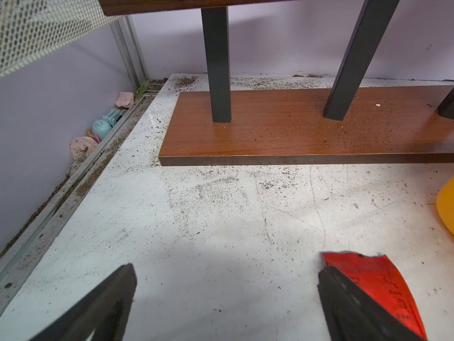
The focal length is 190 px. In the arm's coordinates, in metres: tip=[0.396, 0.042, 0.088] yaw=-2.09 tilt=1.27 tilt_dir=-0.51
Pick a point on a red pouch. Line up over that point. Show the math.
Red pouch: pixel (373, 272)
Where the gripper would land: (232, 311)
Offset right in the image ≈ 0.109 m
Offset up in the image ≈ 0.019 m
Image right, in the arm's axes = (cos(yaw), sin(yaw)) = (cos(-2.09), sin(-2.09)) = (-0.496, -0.868)
Image up, in the arm's axes = (-sin(yaw), cos(yaw)) = (0.868, -0.496)
Move = offset right * image right + offset up * image up = 0.109 * (-0.496, -0.868) + 0.019 * (0.868, -0.496) = (-0.038, -0.104) m
Goal = tip + move = (0.396, 0.042) + (-0.038, -0.104) = (0.358, -0.062) m
Distance to move = sqrt((-0.038)^2 + (-0.104)^2) = 0.111 m
Already lined up (within 0.02 m)? 0.111 >= 0.02, so no
